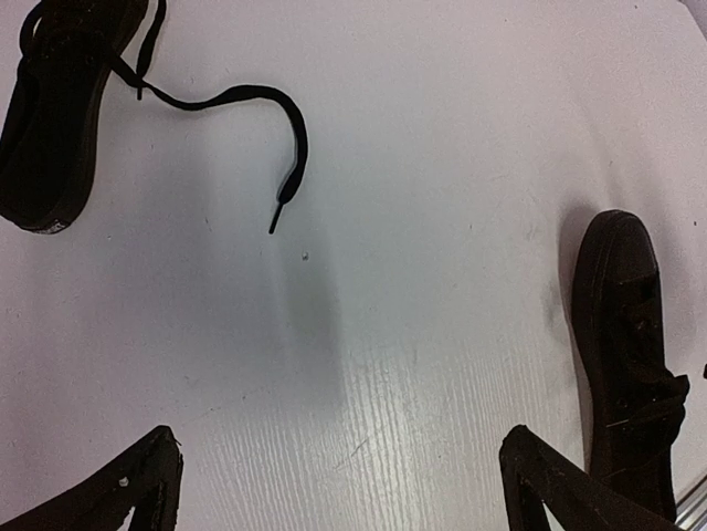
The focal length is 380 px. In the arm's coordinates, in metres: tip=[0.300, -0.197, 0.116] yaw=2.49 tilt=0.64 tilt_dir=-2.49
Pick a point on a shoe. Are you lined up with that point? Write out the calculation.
Shoe: at (639, 397)
Where the gripper would land, going straight down: (307, 383)
Offset right in the image ≈ 0.215 m
Offset up in the image ≈ -0.026 m
Image right, in the arm's axes = (cos(yaw), sin(yaw)) = (cos(2.49), sin(2.49)) = (-0.795, 0.606)
Image up, in the arm's axes = (-sin(yaw), cos(yaw)) = (-0.606, -0.795)
Move = offset right × image right + offset up × image up = 0.215 × (-0.795, 0.606) + (-0.026) × (-0.606, -0.795) = (-0.155, 0.151) m
New position = tip + move = (0.300, -0.197) + (-0.155, 0.151) = (0.145, -0.046) m
Distance to move = √((-0.155)² + 0.151²) = 0.216 m
Lined up (within 0.02 m)? 0.216 ≥ 0.02, so no
